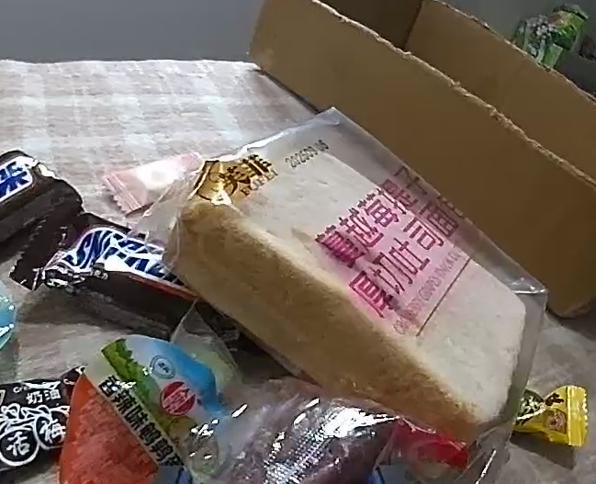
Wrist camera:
From where the picture was taken, the black candy sachet seen at [3, 433] is about 11.9 cm away.
The range from the camera to the yellow candy seen at [554, 415] is 17.0 cm.
The depth at the packaged bread slice seen at [356, 296] is 14.5 cm.
